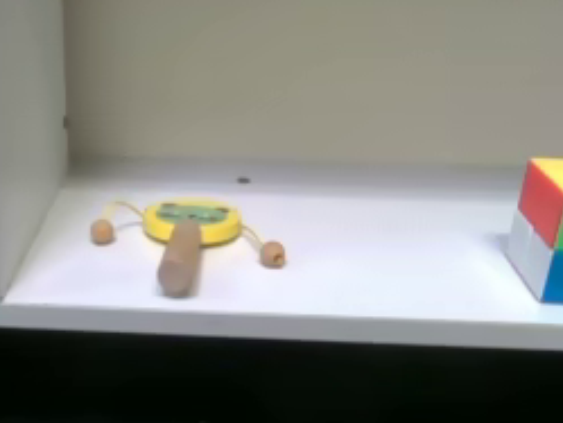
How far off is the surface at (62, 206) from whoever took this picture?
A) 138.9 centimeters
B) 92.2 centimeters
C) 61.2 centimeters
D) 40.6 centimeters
D
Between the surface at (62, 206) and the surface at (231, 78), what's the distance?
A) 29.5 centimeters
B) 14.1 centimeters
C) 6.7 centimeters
B
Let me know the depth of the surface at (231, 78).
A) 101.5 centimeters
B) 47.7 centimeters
B
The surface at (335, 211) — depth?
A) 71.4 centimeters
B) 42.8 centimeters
B
